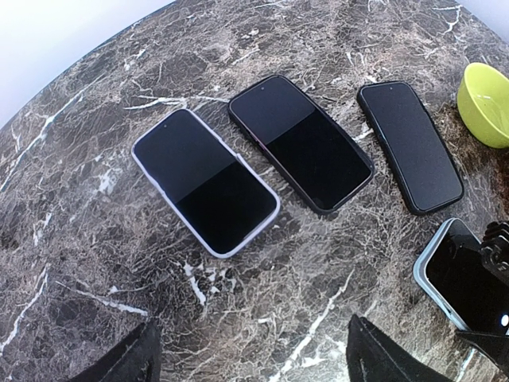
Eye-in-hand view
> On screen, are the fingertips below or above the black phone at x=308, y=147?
In the picture, the fingertips are below the black phone at x=308, y=147.
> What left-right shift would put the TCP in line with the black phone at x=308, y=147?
Laterally, the black phone at x=308, y=147 lies away from the gripper tips by 5.2 cm right.
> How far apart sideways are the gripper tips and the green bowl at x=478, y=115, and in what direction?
The lateral move that lines the hand up with the green bowl at x=478, y=115 is 24.0 cm right.
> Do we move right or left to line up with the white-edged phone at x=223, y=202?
For alignment with the white-edged phone at x=223, y=202, the direction of travel is left.
